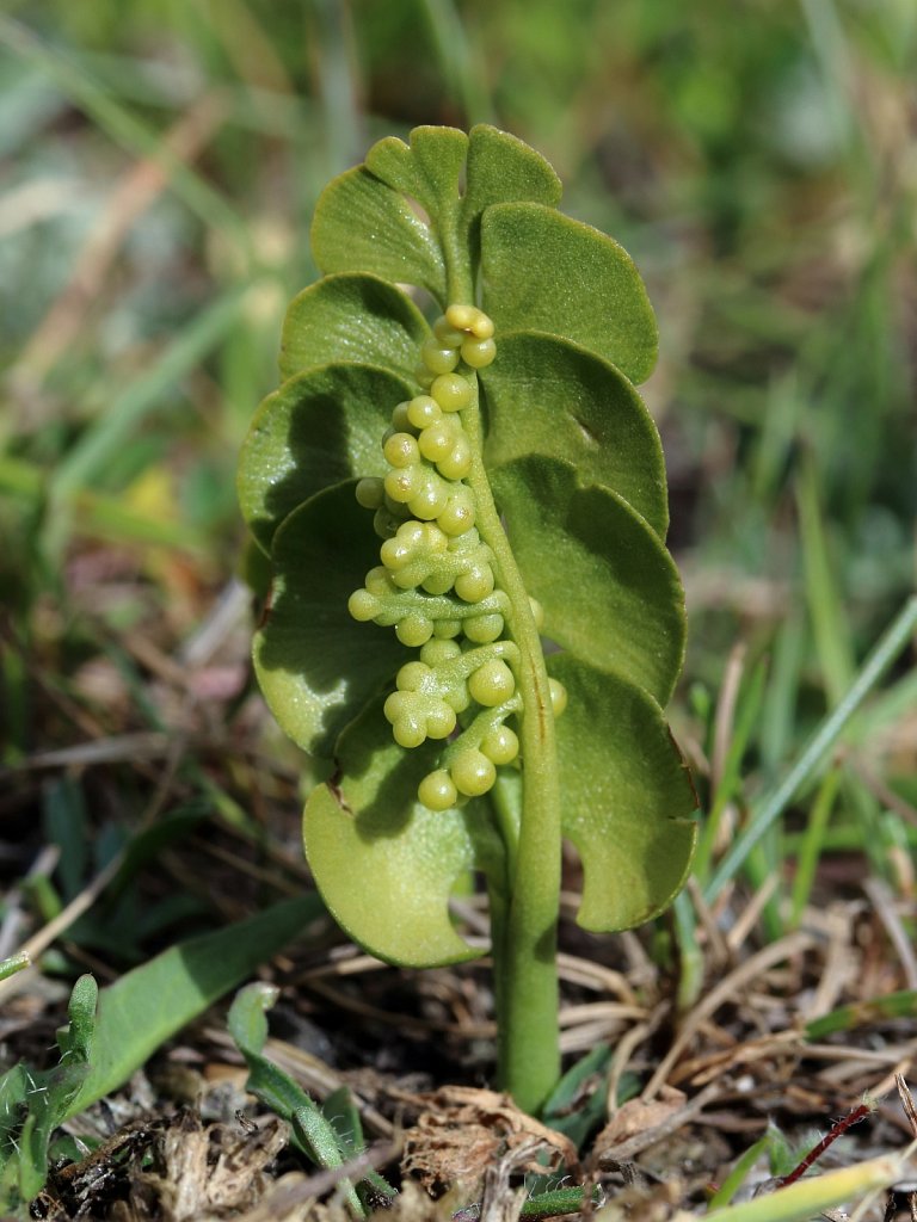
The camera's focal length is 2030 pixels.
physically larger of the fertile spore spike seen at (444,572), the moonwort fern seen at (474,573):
The moonwort fern
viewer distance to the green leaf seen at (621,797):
146 millimetres
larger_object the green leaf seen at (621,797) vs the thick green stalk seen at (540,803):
The thick green stalk
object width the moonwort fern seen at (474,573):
27 millimetres
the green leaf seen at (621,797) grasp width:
9 millimetres
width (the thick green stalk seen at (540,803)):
4 millimetres
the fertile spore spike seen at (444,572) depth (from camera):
136 millimetres
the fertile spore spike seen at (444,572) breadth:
12 millimetres
